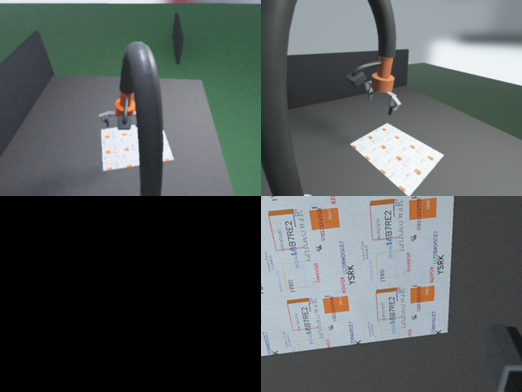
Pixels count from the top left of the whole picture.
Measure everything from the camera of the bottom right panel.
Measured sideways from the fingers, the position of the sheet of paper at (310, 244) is 1.8 in left.
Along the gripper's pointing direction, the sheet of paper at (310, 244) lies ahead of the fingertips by 6.8 in.
